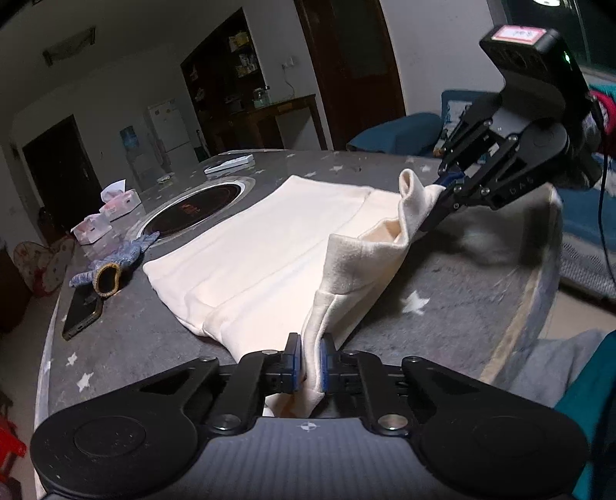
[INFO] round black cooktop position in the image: (200, 207)
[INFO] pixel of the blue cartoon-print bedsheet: not in view
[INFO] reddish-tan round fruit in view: 0
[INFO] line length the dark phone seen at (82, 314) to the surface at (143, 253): 0.159 metres
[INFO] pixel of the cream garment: (269, 246)
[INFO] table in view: 1
